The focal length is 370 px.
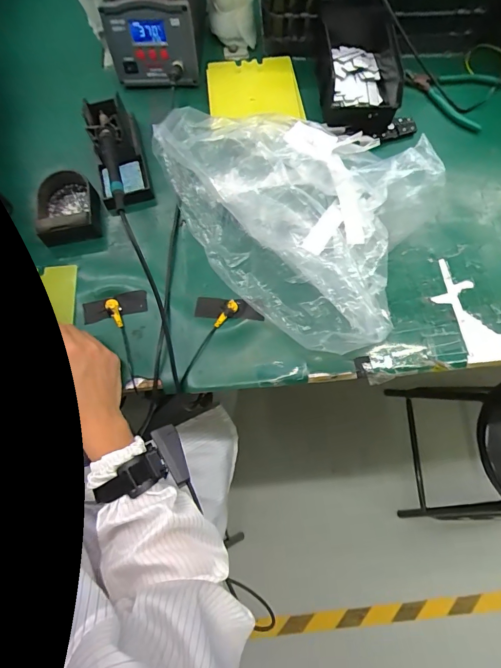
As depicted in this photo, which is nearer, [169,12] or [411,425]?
[169,12]

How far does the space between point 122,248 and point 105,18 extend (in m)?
0.376

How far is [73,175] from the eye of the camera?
1.798ft

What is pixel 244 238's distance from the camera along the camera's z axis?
1.584ft

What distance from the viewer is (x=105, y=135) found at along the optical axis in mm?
498

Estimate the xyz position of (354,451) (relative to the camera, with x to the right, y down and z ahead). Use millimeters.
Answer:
(322, 365, 1157)

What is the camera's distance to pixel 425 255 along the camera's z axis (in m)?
0.501

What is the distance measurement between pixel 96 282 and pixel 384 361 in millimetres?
404

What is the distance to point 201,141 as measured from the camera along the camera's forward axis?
441 mm

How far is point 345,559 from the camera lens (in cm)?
109.3

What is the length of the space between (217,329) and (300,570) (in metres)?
0.959

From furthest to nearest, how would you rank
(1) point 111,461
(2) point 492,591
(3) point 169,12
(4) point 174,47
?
(2) point 492,591 > (4) point 174,47 > (3) point 169,12 > (1) point 111,461

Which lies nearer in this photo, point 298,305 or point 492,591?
point 298,305

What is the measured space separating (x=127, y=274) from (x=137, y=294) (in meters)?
0.049

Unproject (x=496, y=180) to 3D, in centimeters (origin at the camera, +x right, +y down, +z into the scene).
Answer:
(36.6, -22.7, 55.2)

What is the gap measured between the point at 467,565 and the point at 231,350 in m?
1.114

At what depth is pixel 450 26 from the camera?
1.862 feet

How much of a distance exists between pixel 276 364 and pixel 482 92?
0.545 m

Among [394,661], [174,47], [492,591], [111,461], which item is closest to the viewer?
[111,461]

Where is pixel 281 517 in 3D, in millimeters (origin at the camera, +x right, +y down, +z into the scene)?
(95, 564, 1144)

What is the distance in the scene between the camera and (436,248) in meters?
0.503

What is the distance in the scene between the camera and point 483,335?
470 millimetres

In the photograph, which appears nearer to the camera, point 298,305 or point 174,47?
point 298,305
